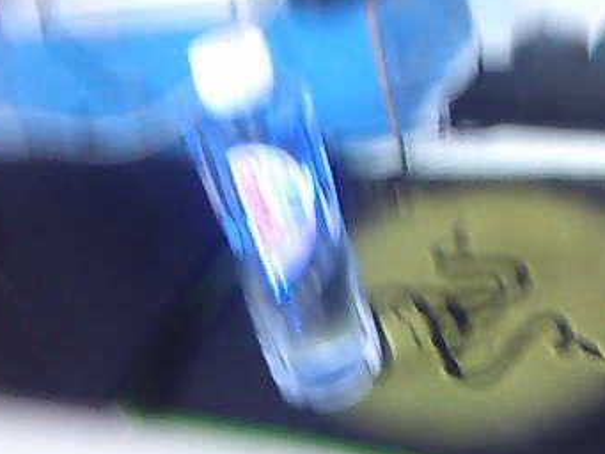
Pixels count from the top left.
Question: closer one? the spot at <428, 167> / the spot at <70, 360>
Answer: spot at <70, 360>

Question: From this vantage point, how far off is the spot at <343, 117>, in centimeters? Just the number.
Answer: 60.6

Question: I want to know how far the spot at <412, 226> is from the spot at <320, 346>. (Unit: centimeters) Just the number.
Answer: 14.4

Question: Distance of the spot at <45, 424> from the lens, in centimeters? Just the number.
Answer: 52.7

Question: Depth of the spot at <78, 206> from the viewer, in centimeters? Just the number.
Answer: 56.9

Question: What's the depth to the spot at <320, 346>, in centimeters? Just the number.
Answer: 38.9

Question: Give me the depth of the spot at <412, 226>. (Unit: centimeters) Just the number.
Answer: 50.6

